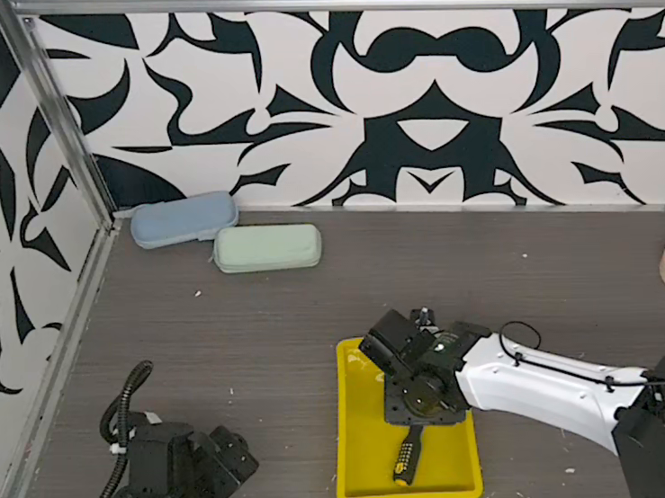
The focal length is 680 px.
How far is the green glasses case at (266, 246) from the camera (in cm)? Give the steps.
Edges: (210, 251), (323, 242)
Actual size: about 19.1 cm
Size in pixels = sqrt((323 - 210)^2 + (251 - 242)^2) = 113 px
Distance from the camera = focal length * actual size / size in pixels = 680 * 19.1 / 113 = 114.9 cm
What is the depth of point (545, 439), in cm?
95.4
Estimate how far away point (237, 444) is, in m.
0.785
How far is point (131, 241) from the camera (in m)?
1.163
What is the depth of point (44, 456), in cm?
95.9
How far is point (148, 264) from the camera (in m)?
1.181
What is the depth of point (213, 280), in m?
1.138
